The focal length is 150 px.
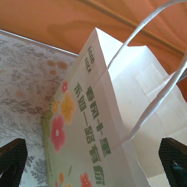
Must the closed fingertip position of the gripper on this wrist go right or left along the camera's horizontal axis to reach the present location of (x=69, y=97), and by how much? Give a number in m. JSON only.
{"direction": "left", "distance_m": 0.040}

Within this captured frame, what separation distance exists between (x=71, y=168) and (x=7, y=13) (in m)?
0.480

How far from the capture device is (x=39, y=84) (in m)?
0.425

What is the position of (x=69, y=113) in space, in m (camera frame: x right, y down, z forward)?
(-0.039, 0.032, 0.242)

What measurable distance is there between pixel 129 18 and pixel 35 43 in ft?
1.118

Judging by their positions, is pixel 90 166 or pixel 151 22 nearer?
pixel 90 166

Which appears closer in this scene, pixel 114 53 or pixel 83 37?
pixel 114 53

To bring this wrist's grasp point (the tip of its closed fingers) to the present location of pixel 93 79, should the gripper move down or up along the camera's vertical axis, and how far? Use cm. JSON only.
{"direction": "up", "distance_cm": 4.9}

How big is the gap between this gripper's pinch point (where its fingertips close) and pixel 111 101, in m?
0.068

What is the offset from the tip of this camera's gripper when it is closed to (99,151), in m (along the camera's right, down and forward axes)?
(0.007, 0.032, 0.074)

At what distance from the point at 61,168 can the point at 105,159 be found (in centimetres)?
12.7

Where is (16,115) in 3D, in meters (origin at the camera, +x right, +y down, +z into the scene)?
(-0.177, 0.052, 0.345)

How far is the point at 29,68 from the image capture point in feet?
1.441

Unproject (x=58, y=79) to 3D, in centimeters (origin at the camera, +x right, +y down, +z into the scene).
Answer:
(-10.9, -4.3, 47.3)

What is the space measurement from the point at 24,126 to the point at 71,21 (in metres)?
0.371

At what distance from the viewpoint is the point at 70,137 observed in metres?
0.232

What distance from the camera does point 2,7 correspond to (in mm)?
437

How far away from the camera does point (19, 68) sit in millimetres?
420

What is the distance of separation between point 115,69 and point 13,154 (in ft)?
0.679

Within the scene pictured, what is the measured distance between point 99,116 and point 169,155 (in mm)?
97

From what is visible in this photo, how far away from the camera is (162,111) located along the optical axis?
0.236 metres

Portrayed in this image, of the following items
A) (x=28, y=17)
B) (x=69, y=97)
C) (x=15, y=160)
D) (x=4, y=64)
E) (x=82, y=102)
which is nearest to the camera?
(x=15, y=160)

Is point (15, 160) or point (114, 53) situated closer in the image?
point (15, 160)

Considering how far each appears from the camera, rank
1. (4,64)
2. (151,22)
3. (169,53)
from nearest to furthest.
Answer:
1. (4,64)
2. (151,22)
3. (169,53)

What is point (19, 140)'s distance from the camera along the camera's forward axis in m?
0.089

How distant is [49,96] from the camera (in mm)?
421

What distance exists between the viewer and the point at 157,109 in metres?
0.243
